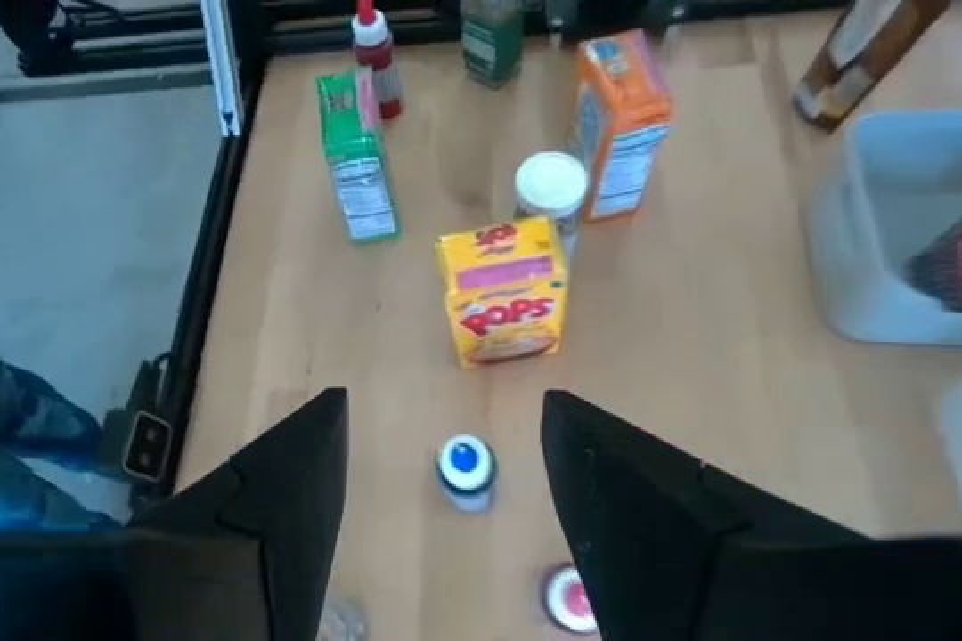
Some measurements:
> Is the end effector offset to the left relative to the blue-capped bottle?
yes
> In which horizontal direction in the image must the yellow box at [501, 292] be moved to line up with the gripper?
left
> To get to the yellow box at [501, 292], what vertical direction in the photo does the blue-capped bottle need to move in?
up
